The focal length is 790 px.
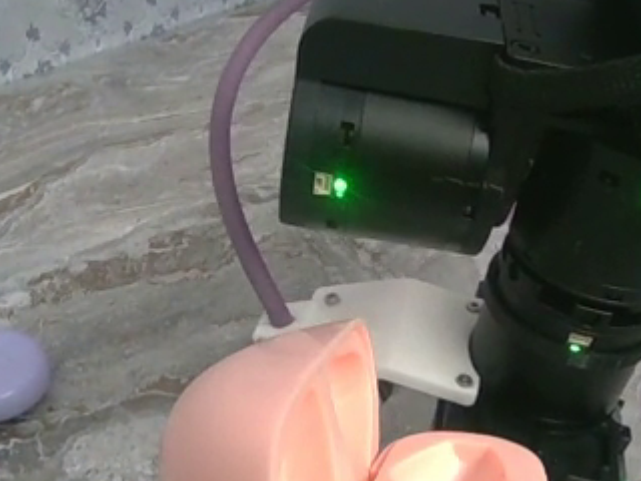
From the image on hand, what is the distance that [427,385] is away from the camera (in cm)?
24.7

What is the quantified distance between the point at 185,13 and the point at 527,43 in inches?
23.82

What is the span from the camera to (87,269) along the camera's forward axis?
17.78 inches

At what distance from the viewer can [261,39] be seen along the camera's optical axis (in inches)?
8.57

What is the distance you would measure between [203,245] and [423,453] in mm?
400

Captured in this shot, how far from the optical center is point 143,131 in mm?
567

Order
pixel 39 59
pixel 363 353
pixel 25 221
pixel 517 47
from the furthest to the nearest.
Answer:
pixel 39 59 → pixel 25 221 → pixel 517 47 → pixel 363 353

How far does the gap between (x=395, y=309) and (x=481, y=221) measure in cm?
6.8

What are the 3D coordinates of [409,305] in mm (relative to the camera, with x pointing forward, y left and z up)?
(267, -31, -22)

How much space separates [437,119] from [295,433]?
0.140 metres

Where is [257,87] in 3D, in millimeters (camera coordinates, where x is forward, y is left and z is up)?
(631, 47, 117)

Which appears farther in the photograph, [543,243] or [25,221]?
[25,221]

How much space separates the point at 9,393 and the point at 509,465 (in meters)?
0.326

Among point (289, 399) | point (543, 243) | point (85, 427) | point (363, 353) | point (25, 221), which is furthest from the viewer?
point (25, 221)

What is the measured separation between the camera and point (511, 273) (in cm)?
22.8

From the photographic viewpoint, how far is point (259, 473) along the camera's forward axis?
0.061 m

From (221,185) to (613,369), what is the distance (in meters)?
0.127

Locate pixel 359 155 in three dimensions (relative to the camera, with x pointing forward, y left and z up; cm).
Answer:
(20.0, -1.0, 2.1)

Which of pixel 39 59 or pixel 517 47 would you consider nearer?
pixel 517 47

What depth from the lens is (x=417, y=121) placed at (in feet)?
0.640

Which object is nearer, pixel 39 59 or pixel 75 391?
pixel 75 391

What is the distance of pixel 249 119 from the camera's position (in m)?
0.591

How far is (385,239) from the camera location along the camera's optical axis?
21.8 cm
